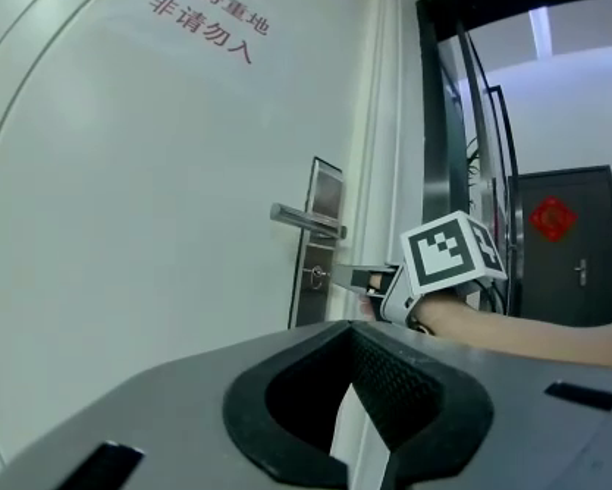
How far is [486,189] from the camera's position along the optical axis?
471 mm

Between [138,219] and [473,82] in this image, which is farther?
[473,82]

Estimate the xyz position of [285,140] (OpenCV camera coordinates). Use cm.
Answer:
(-3.7, -17.0, 33.9)

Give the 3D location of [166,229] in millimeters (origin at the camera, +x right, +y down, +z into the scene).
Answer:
(-167, -15, 250)

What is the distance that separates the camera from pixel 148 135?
8.87 inches

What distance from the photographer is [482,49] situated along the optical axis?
2.15 m

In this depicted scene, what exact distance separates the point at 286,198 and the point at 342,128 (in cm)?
20.9

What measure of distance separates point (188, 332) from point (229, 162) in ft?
0.75

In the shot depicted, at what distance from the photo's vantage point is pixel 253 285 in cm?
31.9

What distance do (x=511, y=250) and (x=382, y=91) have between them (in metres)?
1.11

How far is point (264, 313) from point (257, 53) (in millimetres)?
418

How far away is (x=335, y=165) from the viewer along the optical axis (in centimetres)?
40.5

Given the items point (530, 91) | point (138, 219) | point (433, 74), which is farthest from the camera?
point (530, 91)

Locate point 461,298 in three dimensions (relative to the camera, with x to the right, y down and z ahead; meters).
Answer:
(0.159, 0.061, 0.196)

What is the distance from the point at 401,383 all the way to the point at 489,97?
182.3 centimetres

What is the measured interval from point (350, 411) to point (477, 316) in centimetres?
33.9

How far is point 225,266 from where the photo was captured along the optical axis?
0.29m

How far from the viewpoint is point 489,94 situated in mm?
985

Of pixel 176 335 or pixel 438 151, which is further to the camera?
pixel 438 151

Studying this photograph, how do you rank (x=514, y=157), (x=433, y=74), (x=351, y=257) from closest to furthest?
(x=351, y=257), (x=433, y=74), (x=514, y=157)

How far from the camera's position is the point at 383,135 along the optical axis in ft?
1.42

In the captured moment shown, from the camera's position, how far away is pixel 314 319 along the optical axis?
0.37m
